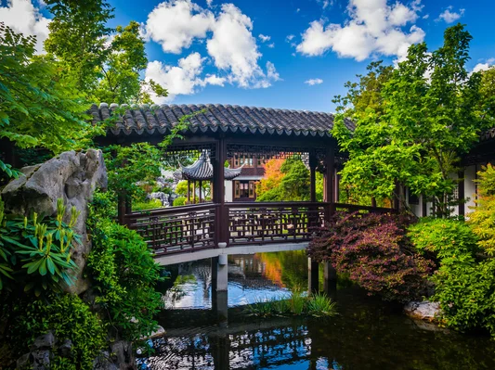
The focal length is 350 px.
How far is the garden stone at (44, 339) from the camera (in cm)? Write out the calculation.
Opposite edges: (32, 348), (54, 336)
True size ≈ 23.3 cm
Size in the image = √((54 − 32)² + (348 − 336)²) = 25 px
Depth = focal length × true size ÷ size in the image = 350 × 23.3 ÷ 25 = 326.2 cm
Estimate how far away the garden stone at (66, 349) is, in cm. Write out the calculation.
Opposite edges: (65, 338), (65, 357)
True size ≈ 17.4 cm
Size in the image = 357 − 338 = 19 px
Depth = focal length × true size ÷ size in the image = 350 × 17.4 ÷ 19 = 320.5 cm
